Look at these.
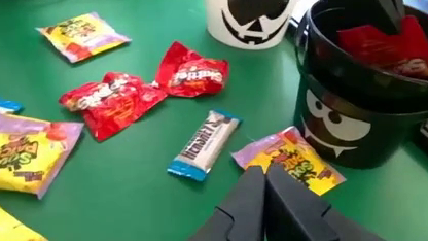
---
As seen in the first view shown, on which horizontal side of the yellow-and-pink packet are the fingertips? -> left
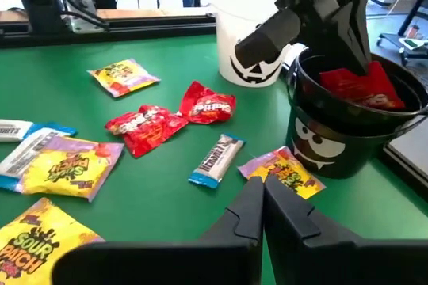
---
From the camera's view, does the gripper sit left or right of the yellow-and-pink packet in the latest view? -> left
